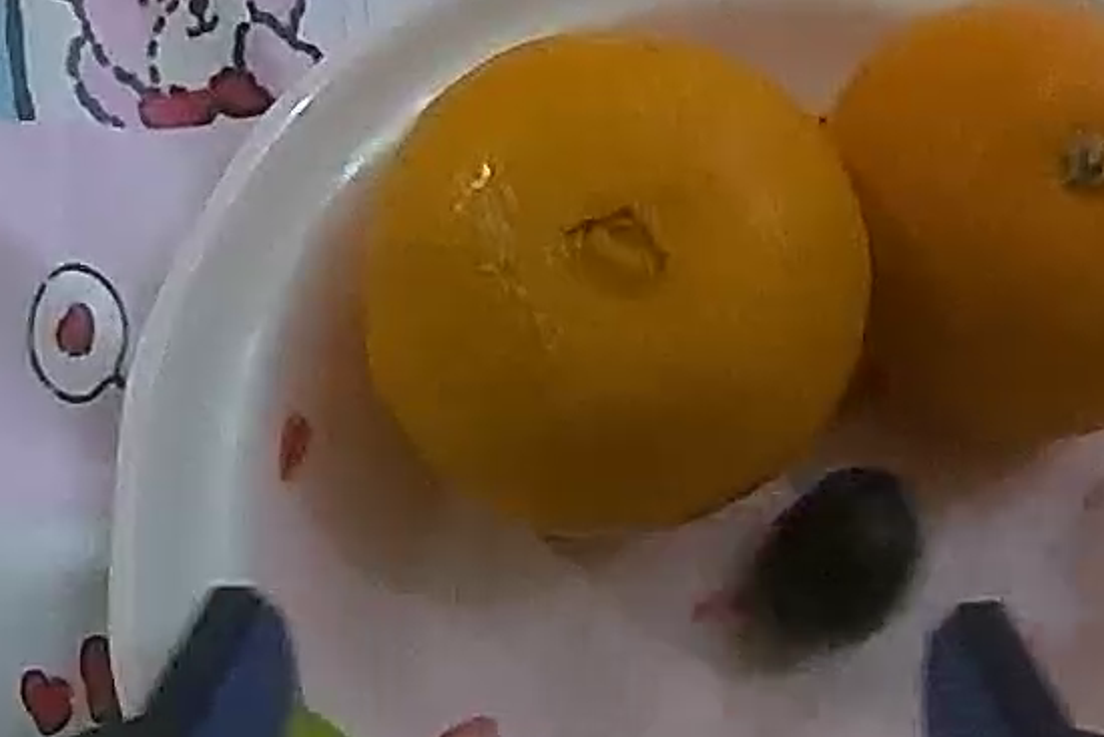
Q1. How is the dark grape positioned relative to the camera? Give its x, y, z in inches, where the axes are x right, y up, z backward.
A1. (1.3, -1.3, -6.4)

